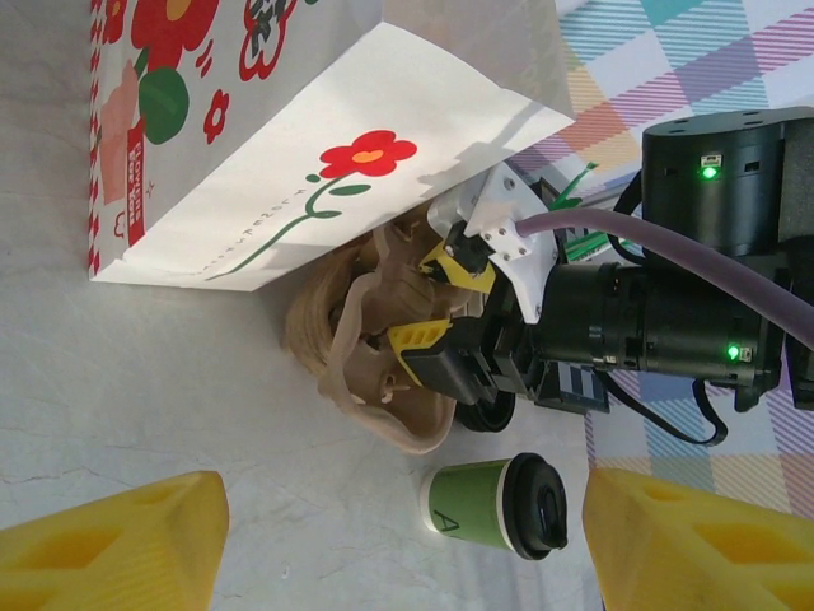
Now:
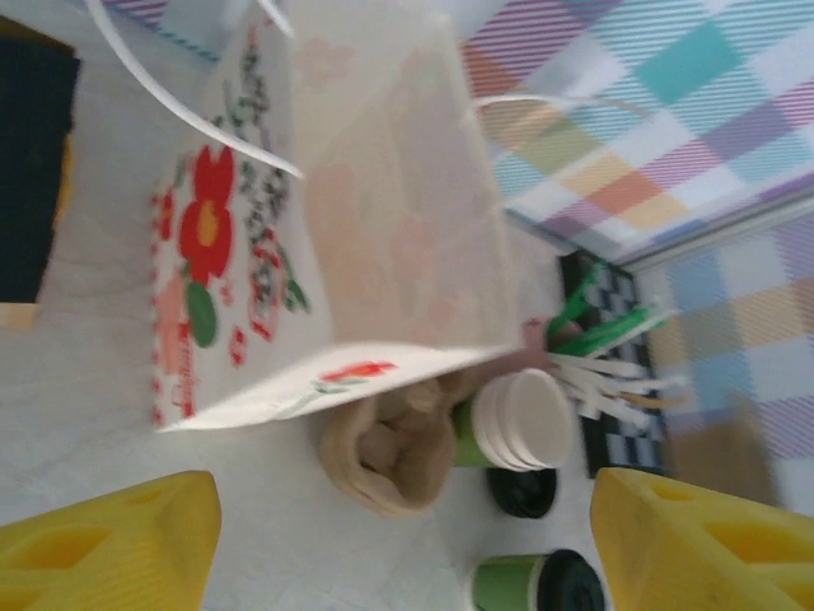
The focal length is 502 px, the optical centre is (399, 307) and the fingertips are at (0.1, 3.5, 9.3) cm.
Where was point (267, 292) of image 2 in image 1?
[271, 15]
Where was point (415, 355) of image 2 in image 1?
[451, 123]
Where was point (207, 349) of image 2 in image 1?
[169, 141]
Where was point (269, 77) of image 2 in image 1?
out of view
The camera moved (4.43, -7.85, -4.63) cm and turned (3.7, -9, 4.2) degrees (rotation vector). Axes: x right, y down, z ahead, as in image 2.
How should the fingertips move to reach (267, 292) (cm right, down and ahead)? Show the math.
Same point in image 1: (271, 15)
Lens distortion: small
Without the rotation = (271, 15) rotated by (-3.7, 9, -4.2) degrees = (337, 71)
Parallax in y = 71 - 292 = -221 px
Pixels from centre = 71 - 307 = -236 px
Depth = (focal length * move down - pixels from centre * move ahead) / parallax = (502 * (-7.85) - (-236) * (-4.63)) / (-221) = (-3940.7 - 1092.68) / (-221) = -5033.38 / (-221) = 22.8 cm
Right of the camera = (x - centre x) * depth / focal length = (267 - 399) * 22.8 / 502 = -6.0 cm
Down from the camera = (y - centre y) * depth / focal length = (292 - 307) * 22.8 / 502 = -0.7 cm
From the fingertips = (right, down, depth) - fingertips = (-6.0, -0.7, 22.8) - (0.1, 3.5, 9.3) = (-6.1, -4.2, 13.5) cm
Between the fingers? no
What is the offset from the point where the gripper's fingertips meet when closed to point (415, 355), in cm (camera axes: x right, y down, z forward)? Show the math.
Same point in image 1: (451, 123)
Lens distortion: small
Without the rotation = (451, 123) rotated by (-3.7, 9, -4.2) degrees = (518, 148)
Parallax in y = 148 - 355 = -207 px
Pixels from centre = 148 - 307 = -159 px
Depth = (focal length * move down - pixels from centre * move ahead) / parallax = (502 * (-7.85) - (-159) * (-4.63)) / (-207) = (-3940.7 - 736.17) / (-207) = -4676.87 / (-207) = 22.6 cm
Right of the camera = (x - centre x) * depth / focal length = (415 - 399) * 22.6 / 502 = 0.7 cm
Down from the camera = (y - centre y) * depth / focal length = (355 - 307) * 22.6 / 502 = 2.2 cm
From the fingertips = (right, down, depth) - fingertips = (0.7, 2.2, 22.6) - (0.1, 3.5, 9.3) = (0.6, -1.3, 13.3) cm
Between the fingers? no
